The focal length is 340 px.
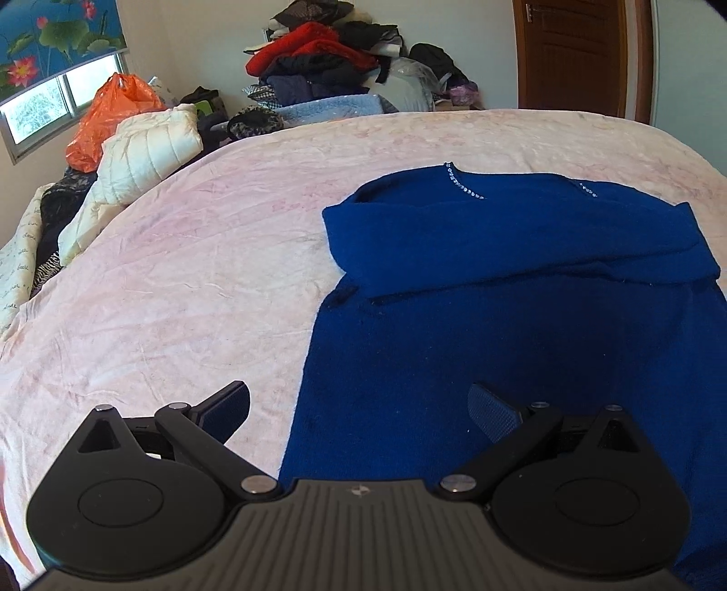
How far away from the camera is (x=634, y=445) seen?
63 millimetres

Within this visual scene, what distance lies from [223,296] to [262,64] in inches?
73.06

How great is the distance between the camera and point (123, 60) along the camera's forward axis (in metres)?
1.562

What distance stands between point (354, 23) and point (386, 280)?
78.27 inches

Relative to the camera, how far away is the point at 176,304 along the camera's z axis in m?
0.316

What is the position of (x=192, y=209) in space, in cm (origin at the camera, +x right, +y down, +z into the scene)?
(-26.4, -15.0, 47.7)

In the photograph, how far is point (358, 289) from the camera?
28.0 cm

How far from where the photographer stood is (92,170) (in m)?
0.691

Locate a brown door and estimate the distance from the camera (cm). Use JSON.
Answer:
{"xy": [577, 55], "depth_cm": 151.3}

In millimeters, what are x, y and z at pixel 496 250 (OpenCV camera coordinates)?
(122, -49, 288)

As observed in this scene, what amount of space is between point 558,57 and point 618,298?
2433 millimetres

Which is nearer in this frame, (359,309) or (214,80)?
(359,309)

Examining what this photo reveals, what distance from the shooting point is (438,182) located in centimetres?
38.8

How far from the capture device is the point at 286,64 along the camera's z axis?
141.3 centimetres

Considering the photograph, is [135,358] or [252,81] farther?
[252,81]

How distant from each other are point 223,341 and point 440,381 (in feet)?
0.581

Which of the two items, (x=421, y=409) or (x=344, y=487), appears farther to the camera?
(x=421, y=409)

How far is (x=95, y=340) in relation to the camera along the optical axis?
29.7 cm

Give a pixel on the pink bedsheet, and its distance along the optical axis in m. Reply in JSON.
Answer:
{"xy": [182, 282], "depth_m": 0.341}

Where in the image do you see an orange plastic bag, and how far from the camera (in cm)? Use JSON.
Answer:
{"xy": [109, 114], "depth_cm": 72.7}

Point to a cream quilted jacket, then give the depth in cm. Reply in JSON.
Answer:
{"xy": [146, 155], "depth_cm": 62.4}
